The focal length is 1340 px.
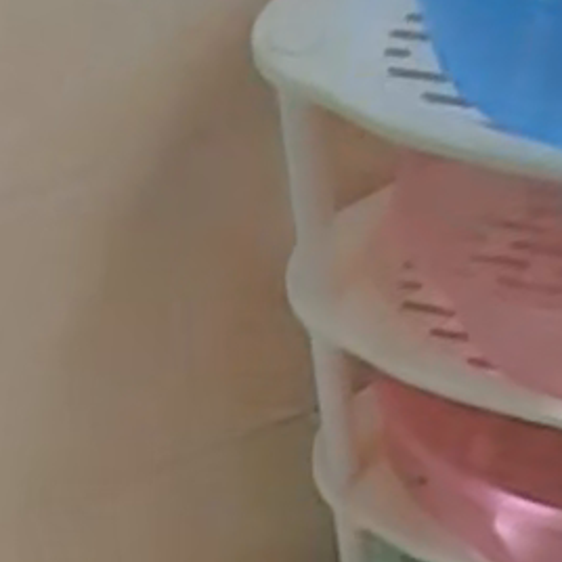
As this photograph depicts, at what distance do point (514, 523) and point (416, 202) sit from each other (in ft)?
0.843

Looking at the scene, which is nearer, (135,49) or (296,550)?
(135,49)

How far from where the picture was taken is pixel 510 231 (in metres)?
1.008

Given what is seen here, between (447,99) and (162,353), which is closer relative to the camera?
(447,99)

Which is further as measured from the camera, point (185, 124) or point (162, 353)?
point (162, 353)

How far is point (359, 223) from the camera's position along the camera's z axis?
1.006 m

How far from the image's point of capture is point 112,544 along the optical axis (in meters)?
1.152

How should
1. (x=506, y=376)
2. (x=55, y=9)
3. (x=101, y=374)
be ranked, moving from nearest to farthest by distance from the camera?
(x=55, y=9) → (x=506, y=376) → (x=101, y=374)

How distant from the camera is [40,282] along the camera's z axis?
998 mm

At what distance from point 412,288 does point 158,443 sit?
267 millimetres

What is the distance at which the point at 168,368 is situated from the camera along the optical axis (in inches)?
42.62

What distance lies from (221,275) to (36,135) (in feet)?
0.646

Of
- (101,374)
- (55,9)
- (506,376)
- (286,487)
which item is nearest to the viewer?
(55,9)

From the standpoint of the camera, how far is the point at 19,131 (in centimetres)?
90.5

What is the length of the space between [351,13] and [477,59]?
3.40 inches

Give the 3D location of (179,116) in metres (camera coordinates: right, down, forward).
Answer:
(-0.069, -0.112, 0.929)

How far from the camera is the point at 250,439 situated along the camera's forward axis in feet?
3.738

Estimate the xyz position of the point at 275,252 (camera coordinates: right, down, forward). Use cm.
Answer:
(-0.4, -2.1, 103.9)

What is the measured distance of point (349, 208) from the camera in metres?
1.007

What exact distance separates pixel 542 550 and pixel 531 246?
0.763 feet

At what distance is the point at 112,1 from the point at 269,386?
15.26 inches

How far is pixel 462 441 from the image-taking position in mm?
1106

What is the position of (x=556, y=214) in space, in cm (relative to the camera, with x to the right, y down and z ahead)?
(20.7, -5.0, 100.1)
